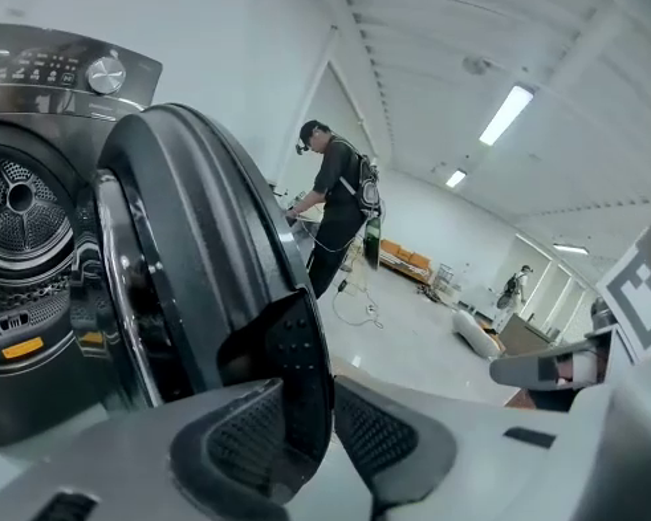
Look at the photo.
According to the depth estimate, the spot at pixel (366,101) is 2.65 m from the camera.
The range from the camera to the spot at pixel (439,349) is 2.19 m.
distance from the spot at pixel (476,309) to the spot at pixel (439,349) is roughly 3.55 m
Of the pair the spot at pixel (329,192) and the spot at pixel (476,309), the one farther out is the spot at pixel (476,309).
